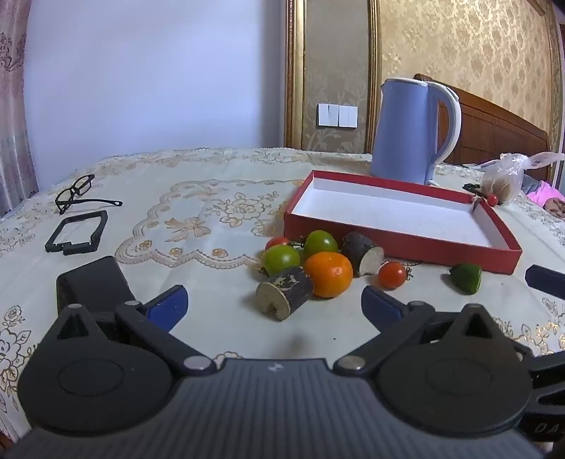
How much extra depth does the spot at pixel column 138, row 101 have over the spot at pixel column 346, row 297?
657 mm
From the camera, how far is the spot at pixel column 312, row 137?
1005 mm
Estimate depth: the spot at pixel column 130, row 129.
924 mm
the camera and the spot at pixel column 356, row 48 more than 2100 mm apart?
no
